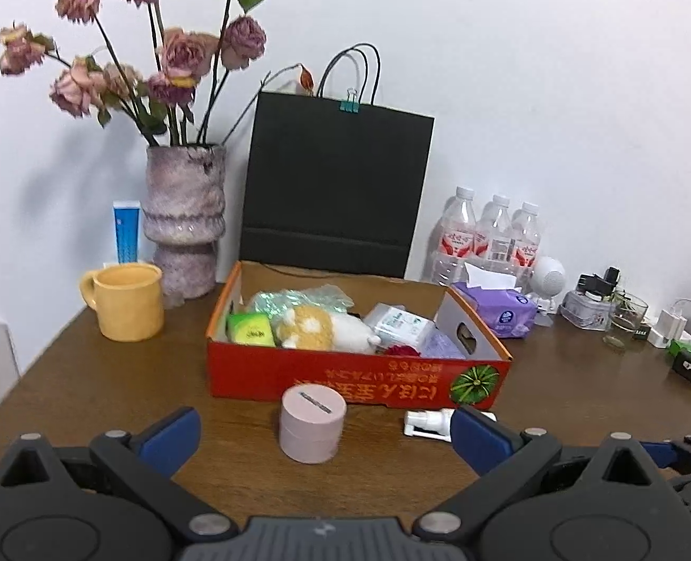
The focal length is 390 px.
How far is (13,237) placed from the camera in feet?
1.989

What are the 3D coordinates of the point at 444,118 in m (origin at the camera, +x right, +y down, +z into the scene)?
(0.179, -0.291, 0.649)

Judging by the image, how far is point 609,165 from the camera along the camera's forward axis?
0.707m

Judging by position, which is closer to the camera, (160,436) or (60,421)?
(160,436)

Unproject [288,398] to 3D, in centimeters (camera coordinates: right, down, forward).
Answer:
(-4.9, 10.2, 32.8)

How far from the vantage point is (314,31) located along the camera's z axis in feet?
1.861

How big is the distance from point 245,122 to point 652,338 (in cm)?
101.3

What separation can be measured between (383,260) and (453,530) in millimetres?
548

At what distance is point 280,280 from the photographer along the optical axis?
582 mm

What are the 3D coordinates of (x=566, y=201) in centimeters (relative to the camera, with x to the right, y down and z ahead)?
(46.8, -17.5, 72.8)

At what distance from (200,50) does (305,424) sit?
42.2cm

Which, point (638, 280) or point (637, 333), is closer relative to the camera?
point (637, 333)

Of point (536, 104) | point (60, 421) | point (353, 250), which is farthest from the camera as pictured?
point (536, 104)

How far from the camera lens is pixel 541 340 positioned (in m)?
0.662

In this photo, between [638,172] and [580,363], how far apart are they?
0.510 metres

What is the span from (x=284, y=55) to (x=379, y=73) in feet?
0.537

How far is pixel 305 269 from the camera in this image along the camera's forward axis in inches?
23.10

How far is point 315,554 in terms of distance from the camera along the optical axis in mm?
49

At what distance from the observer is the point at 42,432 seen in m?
0.273

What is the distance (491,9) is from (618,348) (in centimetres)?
72.0

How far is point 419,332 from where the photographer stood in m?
0.496

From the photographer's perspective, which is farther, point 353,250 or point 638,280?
point 638,280

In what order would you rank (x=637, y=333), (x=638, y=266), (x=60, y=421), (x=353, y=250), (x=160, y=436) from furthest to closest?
(x=638, y=266) > (x=637, y=333) > (x=353, y=250) > (x=60, y=421) > (x=160, y=436)
